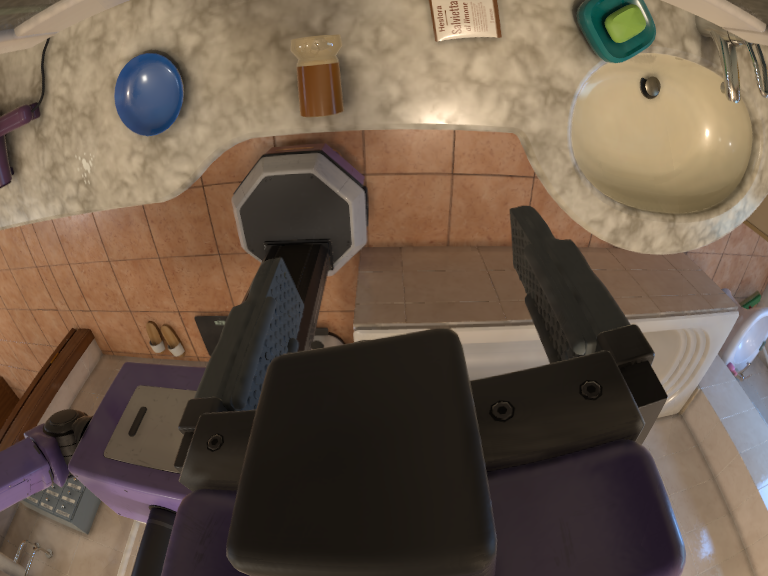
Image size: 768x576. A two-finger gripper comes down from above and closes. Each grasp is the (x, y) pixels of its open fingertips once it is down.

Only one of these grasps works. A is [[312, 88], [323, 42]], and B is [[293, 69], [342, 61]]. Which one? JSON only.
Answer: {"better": "B", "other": "too_narrow"}

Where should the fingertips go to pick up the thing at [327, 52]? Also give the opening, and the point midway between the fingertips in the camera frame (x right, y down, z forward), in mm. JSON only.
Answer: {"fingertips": [[292, 79], [348, 73]], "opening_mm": 80, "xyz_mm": [-89, -295, 468]}

